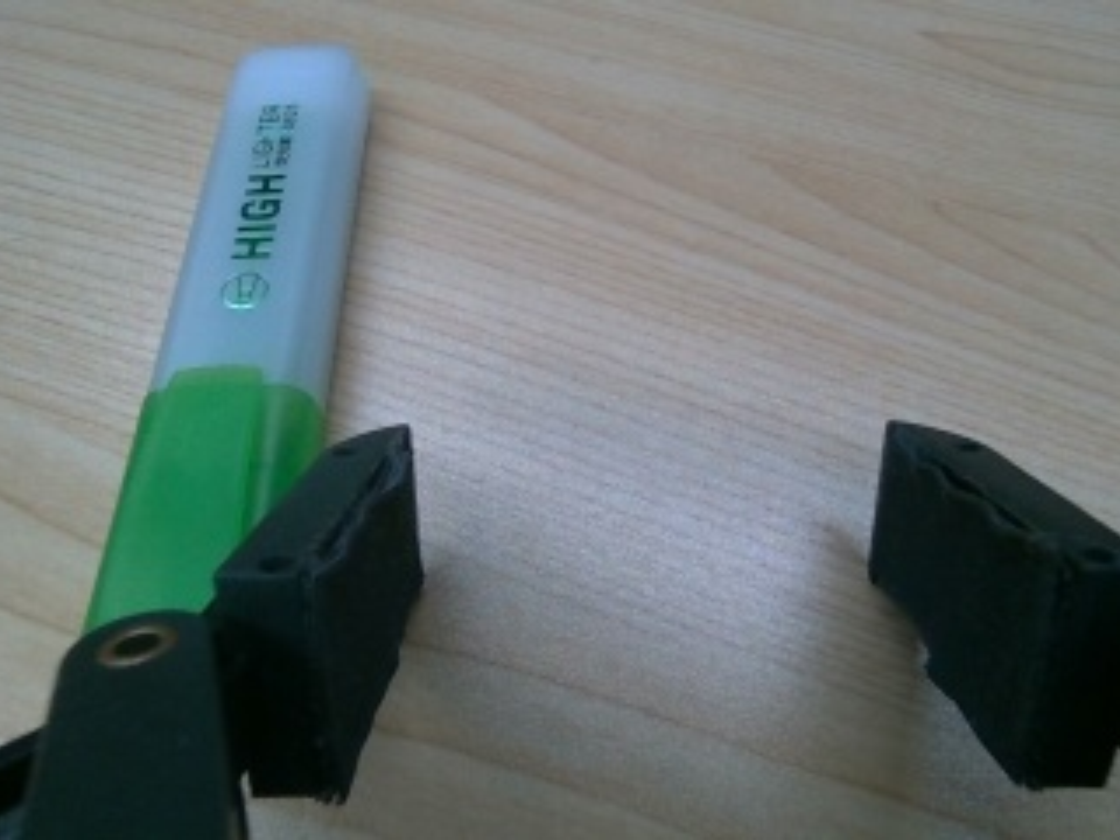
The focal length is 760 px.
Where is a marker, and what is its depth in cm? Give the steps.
Position in the image: (232, 428)
Edge pixels: (168, 325), (330, 368)
Size in pixels = √((330 − 168)² + (368 − 325)²) = 168 px
Real size ≈ 2.4 cm
Distance = focal length × real size / size in pixels = 760 × 2.4 / 168 = 10.9 cm
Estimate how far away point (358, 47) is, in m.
0.169
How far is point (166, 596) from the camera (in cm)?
9.0
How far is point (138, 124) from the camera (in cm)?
15.5
